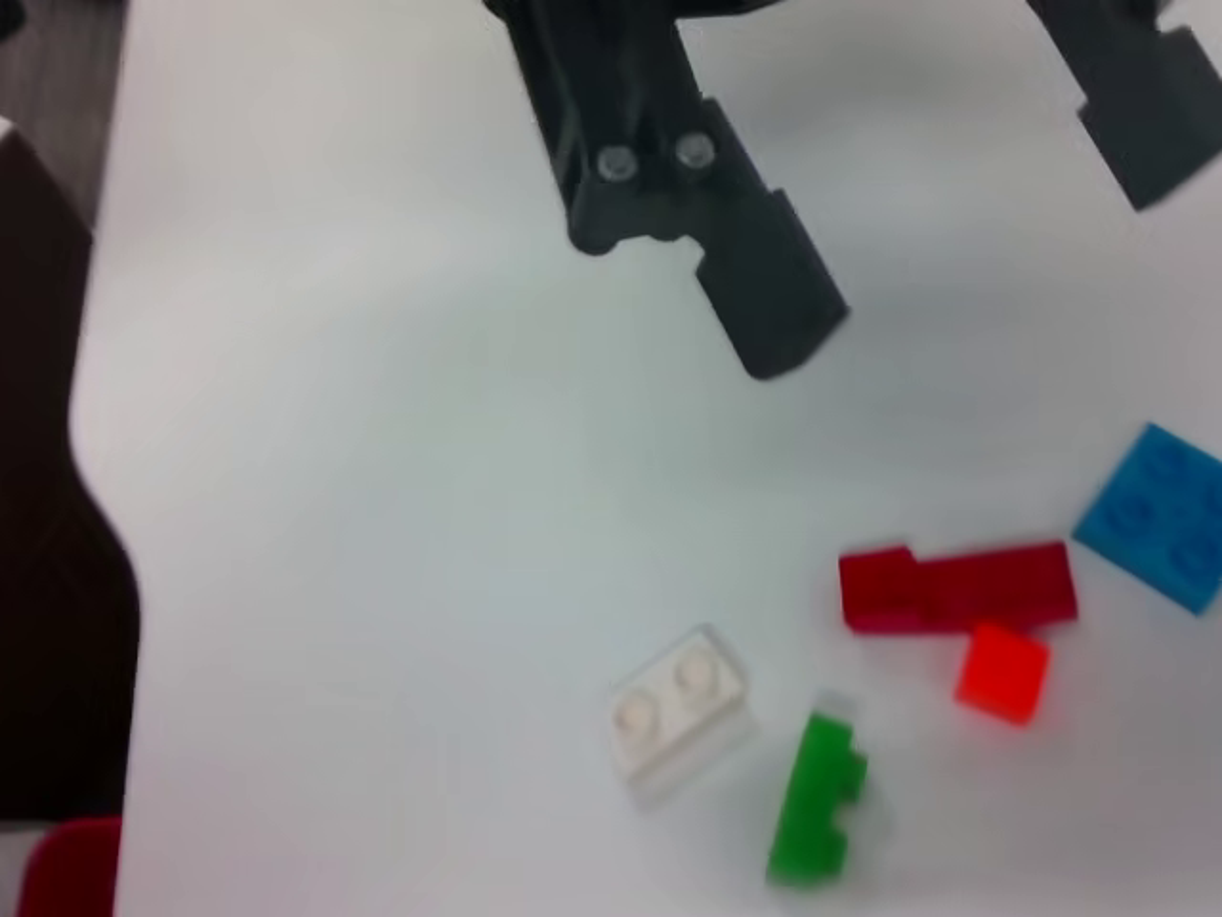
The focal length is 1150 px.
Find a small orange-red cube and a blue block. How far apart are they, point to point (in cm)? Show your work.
Small orange-red cube: at (1007, 663), depth ≈ 24.6 cm
Blue block: at (1156, 516), depth ≈ 25.7 cm
Offset in the image plane ≈ 4.7 cm
Depth offset = 25.7 − 24.6 = 1.1 cm
Straight-line distance = √(offset in the image plane² + depth offset²) = √(4.7² + 1.1²) = 4.8 cm
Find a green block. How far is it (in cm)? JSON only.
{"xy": [829, 772], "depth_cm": 23.2}
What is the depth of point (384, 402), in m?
0.298
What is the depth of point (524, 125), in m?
0.338
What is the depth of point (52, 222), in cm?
67.9
